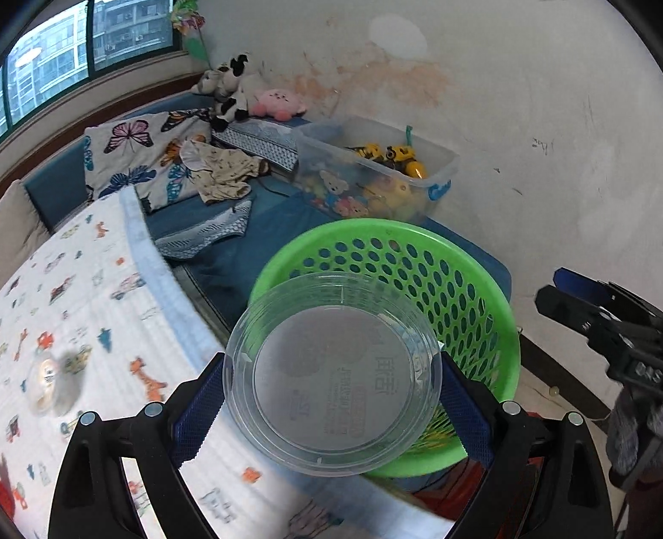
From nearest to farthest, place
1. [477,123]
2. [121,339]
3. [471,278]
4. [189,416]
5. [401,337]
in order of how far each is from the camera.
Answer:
[189,416]
[401,337]
[121,339]
[471,278]
[477,123]

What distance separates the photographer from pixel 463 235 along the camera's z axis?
81.7 cm

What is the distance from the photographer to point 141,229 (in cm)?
28.7

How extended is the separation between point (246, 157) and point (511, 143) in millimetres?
901

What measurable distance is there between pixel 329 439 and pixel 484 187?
0.818 meters

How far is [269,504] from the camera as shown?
0.118m

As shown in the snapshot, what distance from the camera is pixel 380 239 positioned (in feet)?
1.044

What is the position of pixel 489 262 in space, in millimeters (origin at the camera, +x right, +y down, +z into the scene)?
(506, -28, 738)

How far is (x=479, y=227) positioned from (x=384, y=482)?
822 mm

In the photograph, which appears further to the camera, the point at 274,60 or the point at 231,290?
the point at 274,60

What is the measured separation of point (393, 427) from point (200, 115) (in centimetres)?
125.8

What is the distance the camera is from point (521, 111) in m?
0.471

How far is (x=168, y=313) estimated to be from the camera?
0.689ft

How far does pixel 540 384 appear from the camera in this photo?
805 millimetres

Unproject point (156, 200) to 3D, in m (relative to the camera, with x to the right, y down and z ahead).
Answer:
(-0.640, -0.261, 0.789)

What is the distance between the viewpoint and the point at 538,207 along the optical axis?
0.582 metres

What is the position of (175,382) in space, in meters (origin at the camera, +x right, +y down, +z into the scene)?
(-0.125, 0.088, 0.169)

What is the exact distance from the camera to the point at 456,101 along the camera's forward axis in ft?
1.925

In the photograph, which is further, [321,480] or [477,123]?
[477,123]

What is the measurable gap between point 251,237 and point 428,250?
21.33 inches

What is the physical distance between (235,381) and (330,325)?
5.5 centimetres

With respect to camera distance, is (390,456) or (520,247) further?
(520,247)

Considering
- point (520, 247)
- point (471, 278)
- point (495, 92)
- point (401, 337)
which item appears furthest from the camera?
point (520, 247)
